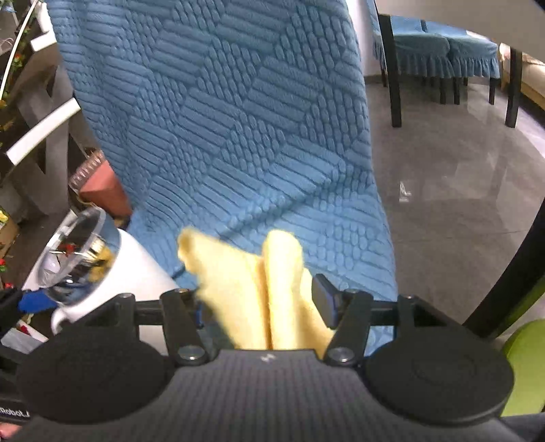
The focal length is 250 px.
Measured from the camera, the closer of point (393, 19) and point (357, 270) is point (357, 270).
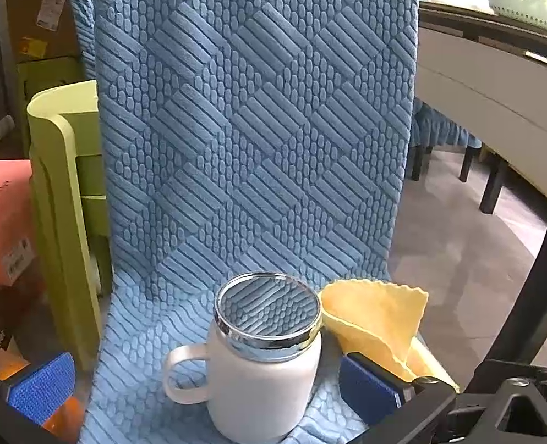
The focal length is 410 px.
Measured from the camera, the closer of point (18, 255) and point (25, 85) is point (18, 255).
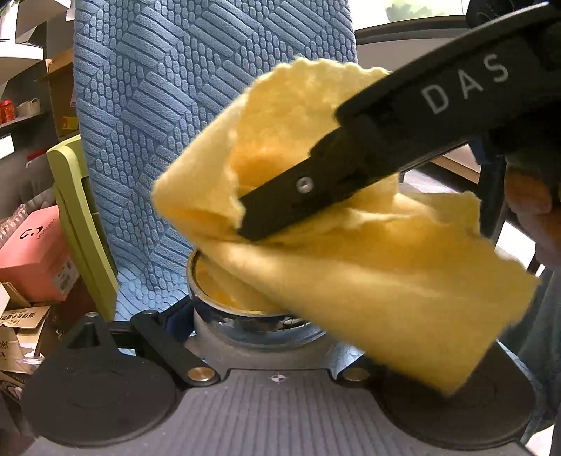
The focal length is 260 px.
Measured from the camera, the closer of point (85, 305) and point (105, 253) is point (105, 253).
